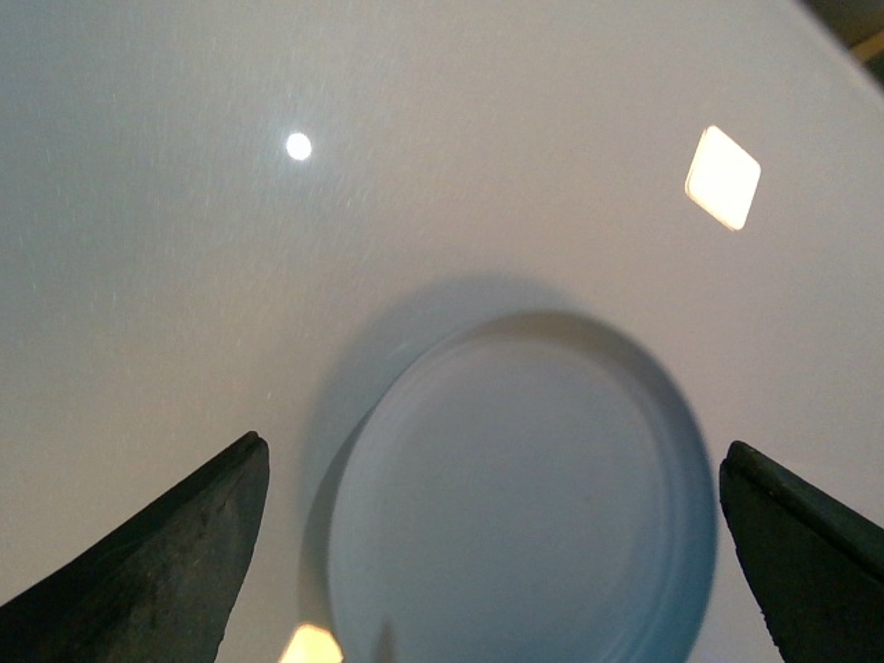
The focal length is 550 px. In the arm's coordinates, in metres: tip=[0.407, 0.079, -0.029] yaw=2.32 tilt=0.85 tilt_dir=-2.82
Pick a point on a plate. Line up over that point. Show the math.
Plate: pixel (522, 517)
Where the gripper would land: (309, 456)
Gap right in the image ≈ 0.101 m
Gap up in the image ≈ -0.025 m
Image right, in the arm's axes = (cos(yaw), sin(yaw)) = (cos(2.32), sin(2.32)) = (-0.681, 0.732)
Image up, in the arm's axes = (-sin(yaw), cos(yaw)) = (-0.732, -0.681)
Move = gap right × image right + gap up × image up = 0.101 × (-0.681, 0.732) + (-0.025) × (-0.732, -0.681) = (-0.050, 0.091) m
Target = tip + move = (0.407, 0.079) + (-0.050, 0.091) = (0.357, 0.170) m
Distance to move = √((-0.050)² + 0.091²) = 0.104 m
Lined up before moving (within 0.02 m)? 0.104 ≥ 0.02, so no
